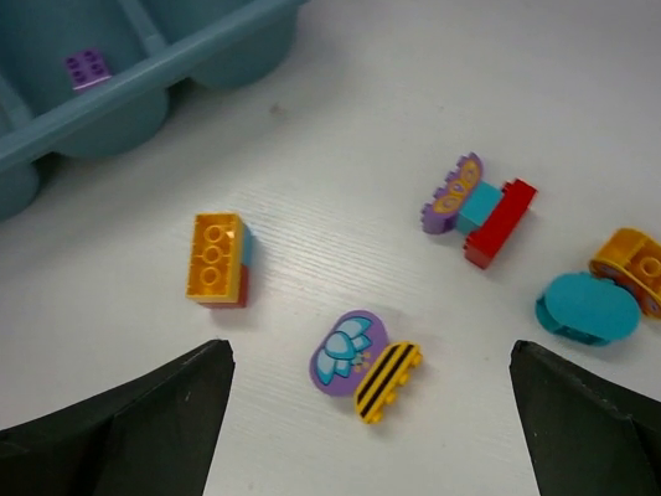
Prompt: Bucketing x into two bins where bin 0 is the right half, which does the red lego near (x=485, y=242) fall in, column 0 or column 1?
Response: column 0

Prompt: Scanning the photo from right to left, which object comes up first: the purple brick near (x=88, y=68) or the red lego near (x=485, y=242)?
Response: the red lego

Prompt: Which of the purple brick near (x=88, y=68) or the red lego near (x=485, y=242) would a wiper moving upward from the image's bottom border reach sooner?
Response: the red lego

